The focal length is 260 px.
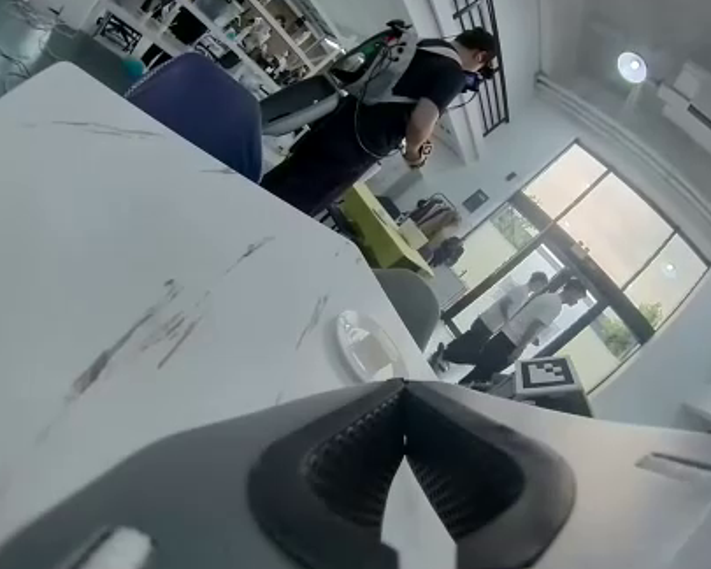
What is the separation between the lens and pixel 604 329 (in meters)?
2.980

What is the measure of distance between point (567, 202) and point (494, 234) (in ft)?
4.670

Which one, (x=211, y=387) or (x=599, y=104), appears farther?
(x=599, y=104)

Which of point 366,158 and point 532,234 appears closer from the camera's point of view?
point 366,158

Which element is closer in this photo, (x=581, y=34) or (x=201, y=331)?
(x=201, y=331)

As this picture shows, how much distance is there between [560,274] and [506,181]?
6.125ft

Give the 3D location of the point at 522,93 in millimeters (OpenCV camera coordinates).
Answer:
(3006, -3560, 3552)

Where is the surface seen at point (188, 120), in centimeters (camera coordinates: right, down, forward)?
(-39.4, -35.4, 50.4)

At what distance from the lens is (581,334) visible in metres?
3.168

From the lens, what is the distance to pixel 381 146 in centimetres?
101.8

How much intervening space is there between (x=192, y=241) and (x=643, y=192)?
559.6 centimetres

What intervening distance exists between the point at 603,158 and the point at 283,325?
18.144ft

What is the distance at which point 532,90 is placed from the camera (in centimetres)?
357.7

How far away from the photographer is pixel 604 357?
9.637ft

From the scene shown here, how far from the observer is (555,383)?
0.666 ft

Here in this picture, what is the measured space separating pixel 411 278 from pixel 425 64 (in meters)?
0.870

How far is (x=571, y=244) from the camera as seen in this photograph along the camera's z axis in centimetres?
335.2

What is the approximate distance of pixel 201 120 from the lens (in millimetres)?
529

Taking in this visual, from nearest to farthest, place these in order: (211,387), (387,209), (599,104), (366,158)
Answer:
(211,387)
(366,158)
(387,209)
(599,104)

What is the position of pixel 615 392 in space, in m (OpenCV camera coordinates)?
(3.684, 1.758, 2.680)

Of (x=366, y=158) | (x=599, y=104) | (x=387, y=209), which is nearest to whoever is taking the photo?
(x=366, y=158)

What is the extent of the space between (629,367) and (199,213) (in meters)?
4.930

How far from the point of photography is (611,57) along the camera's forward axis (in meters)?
2.102
